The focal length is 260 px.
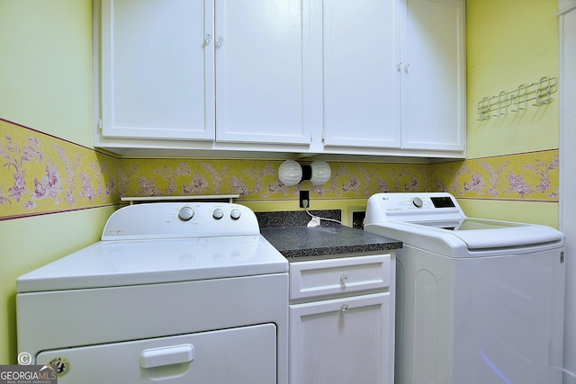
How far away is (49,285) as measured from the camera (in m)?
0.66

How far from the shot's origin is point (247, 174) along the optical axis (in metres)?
1.55

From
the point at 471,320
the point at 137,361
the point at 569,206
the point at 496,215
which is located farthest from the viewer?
the point at 496,215

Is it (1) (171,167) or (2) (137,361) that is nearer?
(2) (137,361)

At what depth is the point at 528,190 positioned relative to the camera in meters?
1.29

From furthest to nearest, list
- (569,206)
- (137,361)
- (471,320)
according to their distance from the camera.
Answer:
(569,206) → (471,320) → (137,361)

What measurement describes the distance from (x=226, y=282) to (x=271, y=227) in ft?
2.62

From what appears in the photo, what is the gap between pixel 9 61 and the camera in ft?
2.22

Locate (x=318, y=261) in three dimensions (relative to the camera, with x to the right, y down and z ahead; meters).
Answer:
(0.12, 0.27, 1.01)

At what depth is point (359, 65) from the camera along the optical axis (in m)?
1.38

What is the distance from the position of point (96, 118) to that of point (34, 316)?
78 centimetres

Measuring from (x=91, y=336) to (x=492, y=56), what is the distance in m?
2.17

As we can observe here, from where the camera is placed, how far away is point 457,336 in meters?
0.94

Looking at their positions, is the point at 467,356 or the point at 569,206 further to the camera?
the point at 569,206

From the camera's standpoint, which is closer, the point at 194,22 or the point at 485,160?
the point at 194,22

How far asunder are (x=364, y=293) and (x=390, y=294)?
0.39 ft

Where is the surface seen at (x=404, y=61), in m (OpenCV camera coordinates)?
(0.66, -0.74, 1.46)

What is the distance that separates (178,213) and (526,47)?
1.90 metres

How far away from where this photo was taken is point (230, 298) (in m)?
0.77

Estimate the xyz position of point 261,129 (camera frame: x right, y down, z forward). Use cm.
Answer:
(-13, -31, 125)

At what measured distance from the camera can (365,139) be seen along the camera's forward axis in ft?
4.61

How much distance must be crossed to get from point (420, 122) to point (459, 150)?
33cm

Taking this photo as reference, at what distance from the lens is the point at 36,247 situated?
764 mm
